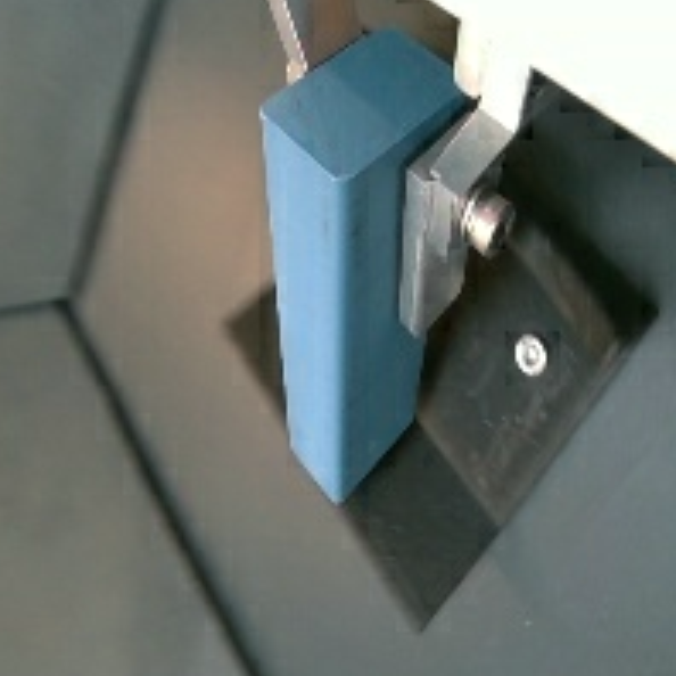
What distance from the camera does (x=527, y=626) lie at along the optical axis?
19.2cm

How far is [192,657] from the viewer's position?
277 mm

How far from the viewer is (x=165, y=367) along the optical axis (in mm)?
310

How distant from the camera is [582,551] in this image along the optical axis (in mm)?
179

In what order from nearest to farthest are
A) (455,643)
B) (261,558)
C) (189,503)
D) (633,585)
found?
(633,585)
(455,643)
(261,558)
(189,503)

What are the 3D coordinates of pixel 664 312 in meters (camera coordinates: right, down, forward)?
(0.102, -0.006, 0.161)

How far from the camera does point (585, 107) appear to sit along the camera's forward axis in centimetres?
17.2

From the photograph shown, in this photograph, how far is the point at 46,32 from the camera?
0.294 meters

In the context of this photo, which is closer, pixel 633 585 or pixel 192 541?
pixel 633 585

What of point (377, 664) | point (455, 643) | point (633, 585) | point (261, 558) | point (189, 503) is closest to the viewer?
point (633, 585)

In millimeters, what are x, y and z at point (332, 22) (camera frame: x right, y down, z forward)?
(-1, -57, 129)

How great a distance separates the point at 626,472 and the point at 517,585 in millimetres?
52

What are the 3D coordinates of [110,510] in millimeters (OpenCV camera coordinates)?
(-131, 75, 310)

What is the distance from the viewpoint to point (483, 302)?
0.188 m

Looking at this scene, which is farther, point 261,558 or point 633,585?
point 261,558

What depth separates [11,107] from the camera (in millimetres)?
309

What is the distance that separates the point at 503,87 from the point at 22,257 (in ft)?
1.103

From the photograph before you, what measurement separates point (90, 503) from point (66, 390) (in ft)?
0.202

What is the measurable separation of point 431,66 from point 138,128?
23.6cm

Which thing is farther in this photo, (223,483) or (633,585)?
(223,483)

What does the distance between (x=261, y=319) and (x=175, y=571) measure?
0.137 m

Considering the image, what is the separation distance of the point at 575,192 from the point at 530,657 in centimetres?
12.7

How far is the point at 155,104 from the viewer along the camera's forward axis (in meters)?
0.300
